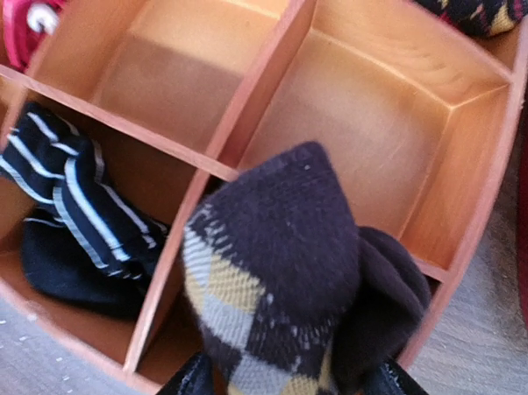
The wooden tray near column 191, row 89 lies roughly 12.6 cm from the fingertips.
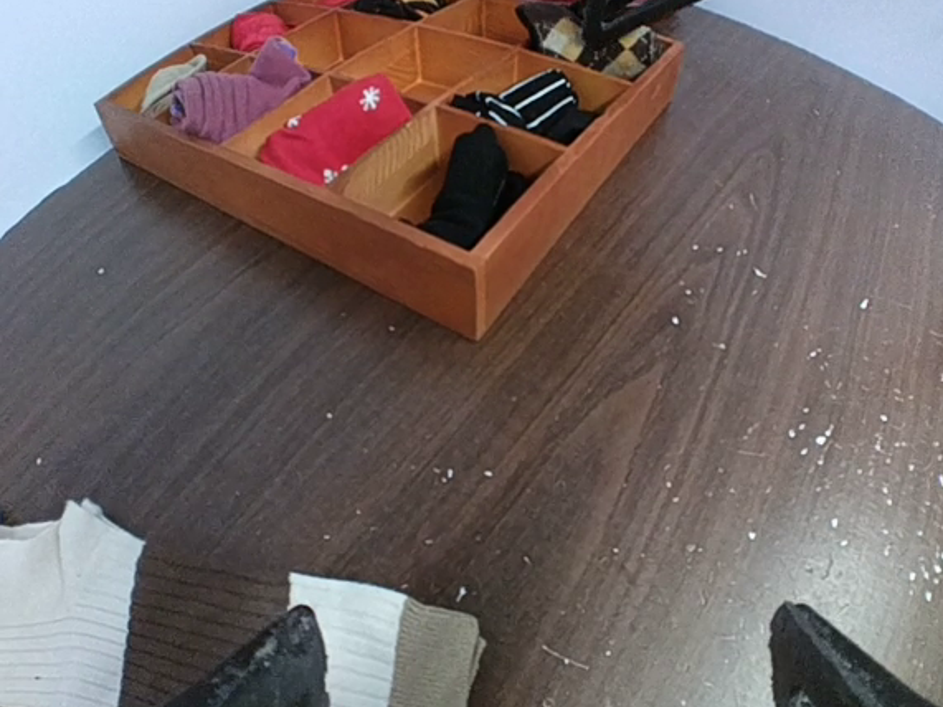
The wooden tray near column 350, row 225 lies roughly 19.2 cm from the fingertips.
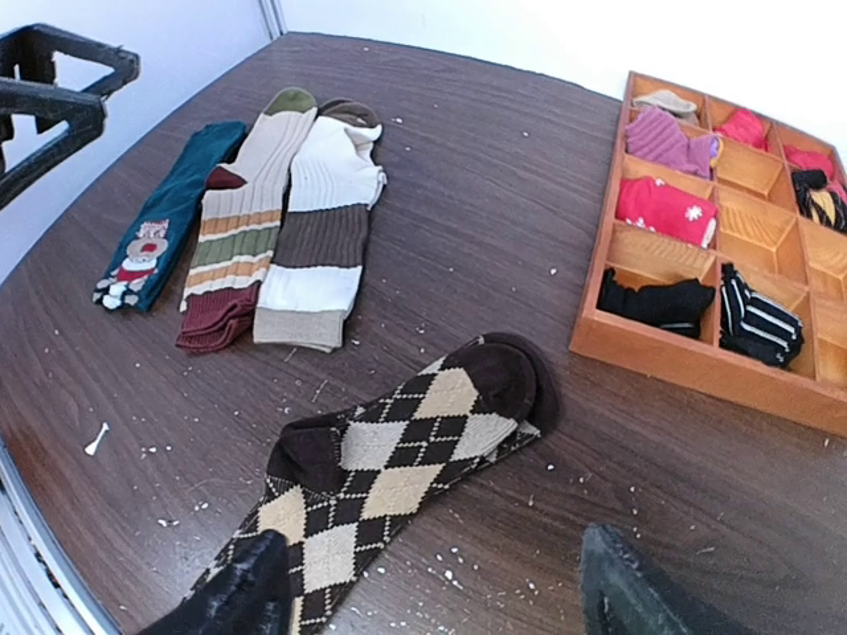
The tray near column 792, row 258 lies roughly 38.2 cm from the fingertips.
